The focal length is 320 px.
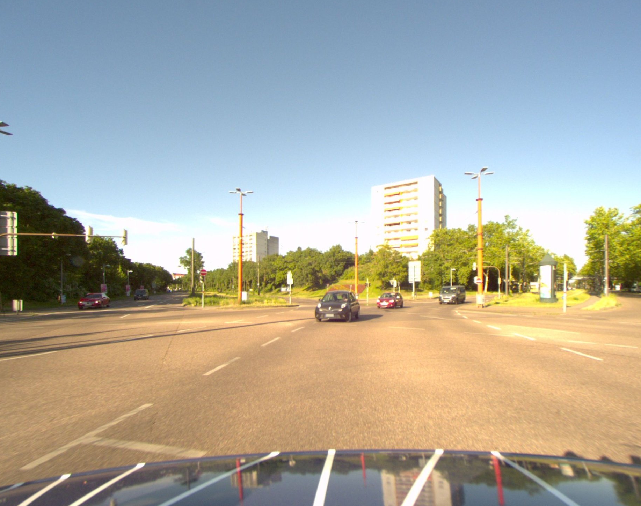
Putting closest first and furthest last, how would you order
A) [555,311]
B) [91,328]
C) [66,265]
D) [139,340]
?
[139,340]
[91,328]
[555,311]
[66,265]

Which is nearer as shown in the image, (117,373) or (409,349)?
(117,373)

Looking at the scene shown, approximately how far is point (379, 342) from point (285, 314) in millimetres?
11125

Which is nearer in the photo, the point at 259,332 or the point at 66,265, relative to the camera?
the point at 259,332

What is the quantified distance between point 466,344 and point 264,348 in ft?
20.8

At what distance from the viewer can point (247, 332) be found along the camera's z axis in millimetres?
12231

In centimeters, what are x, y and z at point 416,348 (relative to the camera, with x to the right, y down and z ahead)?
(289, 285, 913)

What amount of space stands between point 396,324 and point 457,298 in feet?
75.5

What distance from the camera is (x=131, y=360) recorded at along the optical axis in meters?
7.72

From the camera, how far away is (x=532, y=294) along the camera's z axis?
203 ft

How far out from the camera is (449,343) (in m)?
10.1

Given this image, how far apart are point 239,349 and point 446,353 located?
18.7ft

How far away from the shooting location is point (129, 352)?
8619 millimetres

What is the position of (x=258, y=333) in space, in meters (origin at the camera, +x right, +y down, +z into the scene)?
(-2.36, 3.11, 12.07)

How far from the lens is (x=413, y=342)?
10217 mm

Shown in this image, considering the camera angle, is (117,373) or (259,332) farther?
(259,332)

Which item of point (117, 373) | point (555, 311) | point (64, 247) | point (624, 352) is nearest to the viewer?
point (117, 373)

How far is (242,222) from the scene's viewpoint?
35.8 m

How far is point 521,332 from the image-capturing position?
1360 cm

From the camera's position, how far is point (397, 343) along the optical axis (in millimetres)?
9953

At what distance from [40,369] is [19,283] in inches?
1437

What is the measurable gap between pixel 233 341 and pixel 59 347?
522cm

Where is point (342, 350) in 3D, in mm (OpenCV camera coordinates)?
(635, 2763, 8642)
